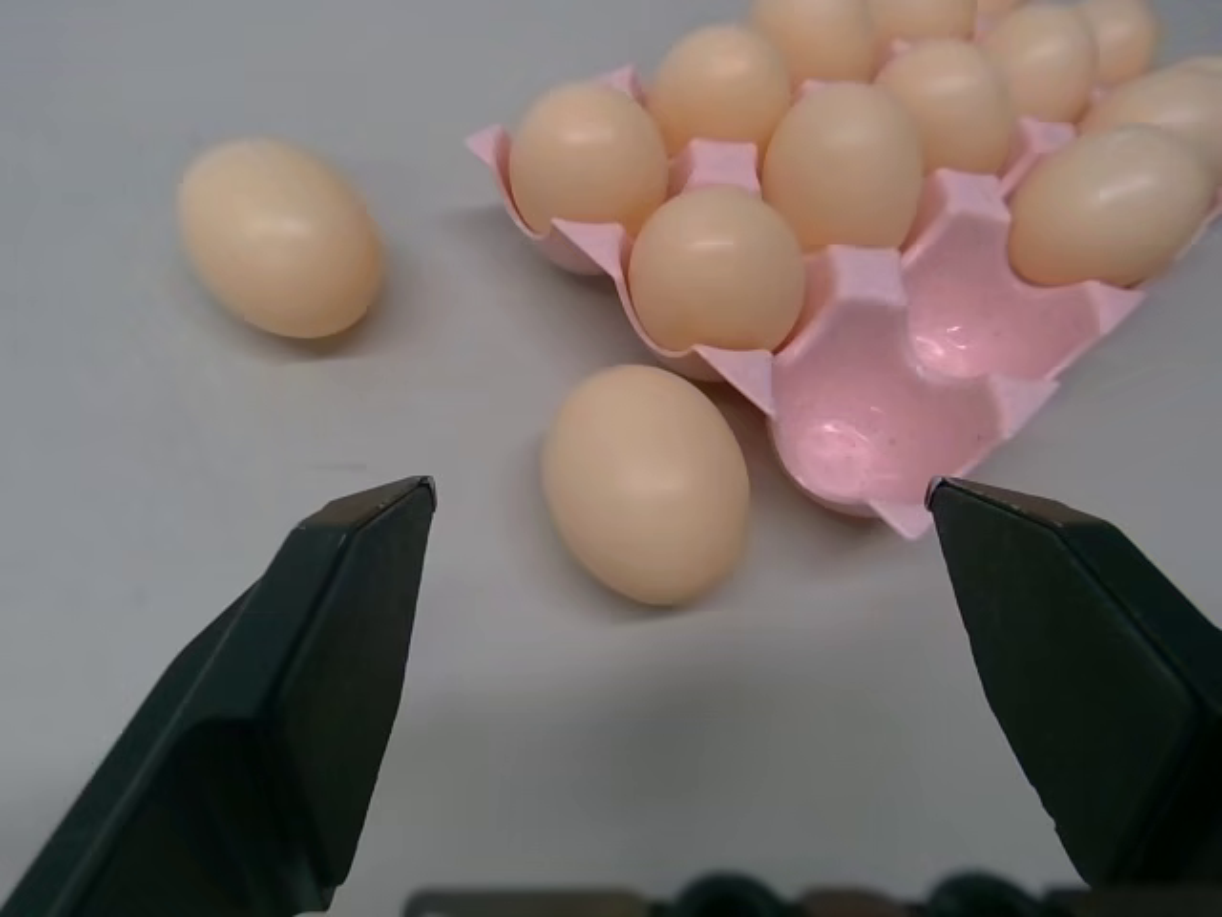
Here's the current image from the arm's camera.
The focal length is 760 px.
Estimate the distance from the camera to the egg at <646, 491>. 13.0cm.
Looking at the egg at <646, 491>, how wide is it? About 3.7cm, judging by the image.
